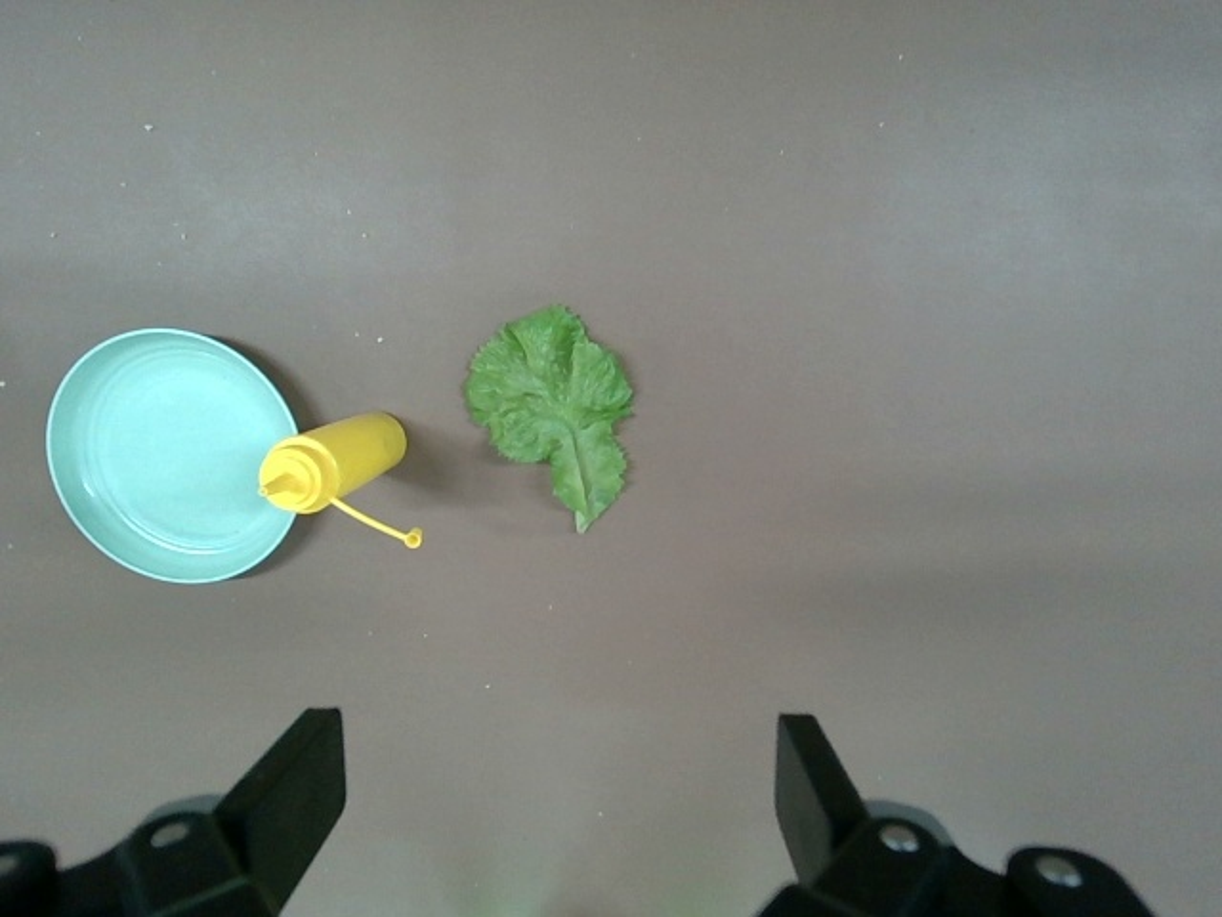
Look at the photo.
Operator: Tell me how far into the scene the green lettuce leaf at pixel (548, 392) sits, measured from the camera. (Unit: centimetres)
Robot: about 55.5 cm
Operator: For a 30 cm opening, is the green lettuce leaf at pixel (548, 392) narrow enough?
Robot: yes
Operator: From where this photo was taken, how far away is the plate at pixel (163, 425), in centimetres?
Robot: about 57.5 cm
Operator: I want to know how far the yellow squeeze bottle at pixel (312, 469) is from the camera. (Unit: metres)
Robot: about 0.429 m
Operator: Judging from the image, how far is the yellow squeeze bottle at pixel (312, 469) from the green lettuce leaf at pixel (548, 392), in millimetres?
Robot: about 187 mm
